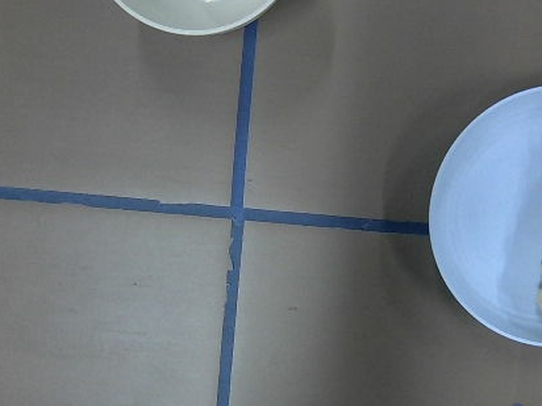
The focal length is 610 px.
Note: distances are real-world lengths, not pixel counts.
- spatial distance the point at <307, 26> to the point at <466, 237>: 20.7 centimetres
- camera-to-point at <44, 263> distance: 50.8 centimetres
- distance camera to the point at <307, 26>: 47.7 centimetres
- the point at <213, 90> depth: 48.7 centimetres
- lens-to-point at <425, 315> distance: 48.4 centimetres
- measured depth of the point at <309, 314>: 49.2 centimetres
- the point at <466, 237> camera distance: 47.1 centimetres
